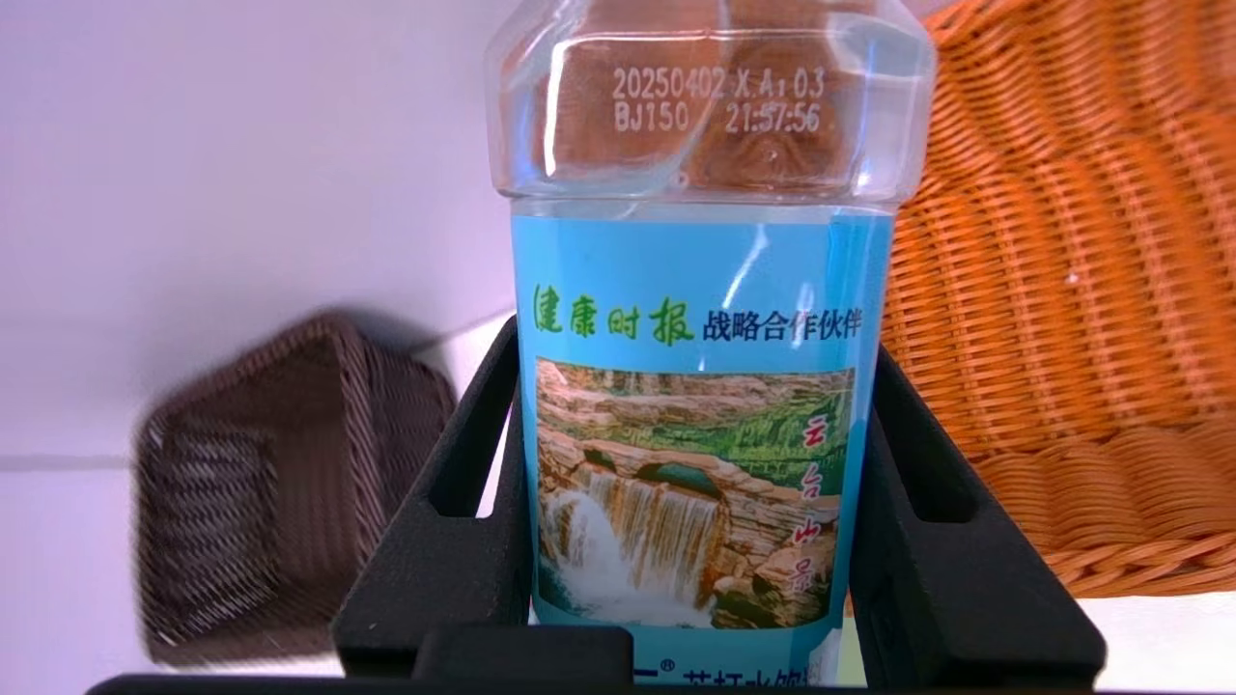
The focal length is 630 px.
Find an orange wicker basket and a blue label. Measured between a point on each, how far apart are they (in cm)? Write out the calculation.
Orange wicker basket: pixel (1062, 317), depth: about 25.8 cm
Blue label: pixel (701, 324), depth: about 7.8 cm
Offset across the image: about 17.3 cm
Depth offset = 25.8 - 7.8 = 18.0 cm
Straight-line distance = sqrt(offset across the image^2 + depth offset^2) = sqrt(17.3^2 + 18.0^2) = 25.0 cm
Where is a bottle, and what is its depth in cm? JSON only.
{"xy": [710, 122], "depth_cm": 7.6}
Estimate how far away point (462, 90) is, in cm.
23.8
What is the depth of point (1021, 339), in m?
0.265
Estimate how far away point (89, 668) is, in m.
0.618
